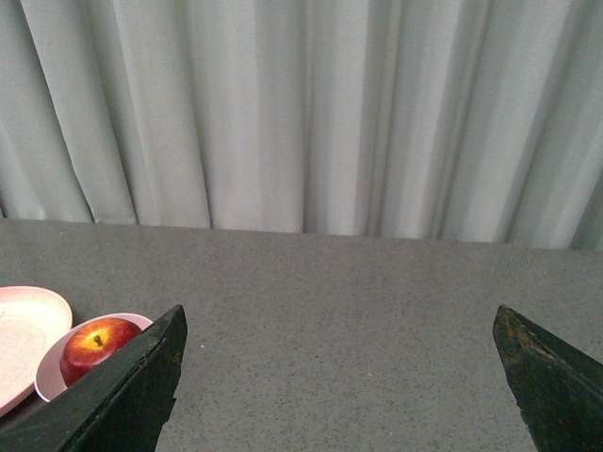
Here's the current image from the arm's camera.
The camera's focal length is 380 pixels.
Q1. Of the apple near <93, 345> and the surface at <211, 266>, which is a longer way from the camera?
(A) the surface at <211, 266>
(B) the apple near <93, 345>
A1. (A)

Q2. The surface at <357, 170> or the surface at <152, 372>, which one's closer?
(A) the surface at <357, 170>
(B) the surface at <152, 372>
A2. (B)

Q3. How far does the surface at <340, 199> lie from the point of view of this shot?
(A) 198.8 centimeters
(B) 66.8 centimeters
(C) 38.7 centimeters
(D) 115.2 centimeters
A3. (B)

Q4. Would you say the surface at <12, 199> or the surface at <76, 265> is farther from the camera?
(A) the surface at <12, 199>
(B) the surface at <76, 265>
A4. (A)

